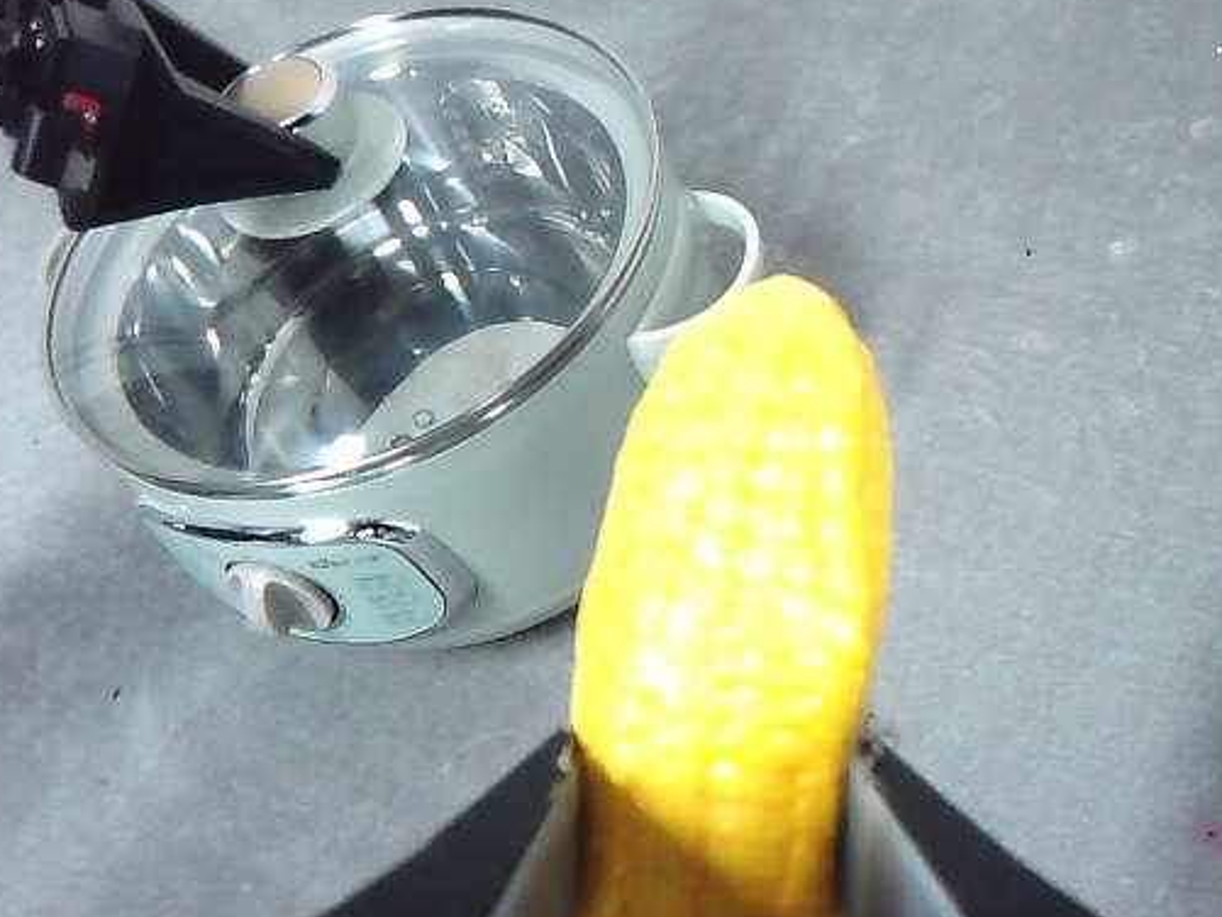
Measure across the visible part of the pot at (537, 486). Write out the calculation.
True size ~ 23.0 cm
Opposite edges: (170, 548), (657, 132)
Size in the image = sqrt((657 - 170)**2 + (548 - 132)**2) = 640 px
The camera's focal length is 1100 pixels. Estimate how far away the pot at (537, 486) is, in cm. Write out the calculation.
Depth = focal length * true size / size in the image = 1100 * 23.0 / 640 = 39.5 cm
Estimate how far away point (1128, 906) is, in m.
0.36
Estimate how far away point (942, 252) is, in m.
0.52
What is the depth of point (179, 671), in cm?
49.3
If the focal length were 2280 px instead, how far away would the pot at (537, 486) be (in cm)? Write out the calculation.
Depth = focal length * true size / size in the image = 2280 * 23.0 / 640 = 81.9 cm
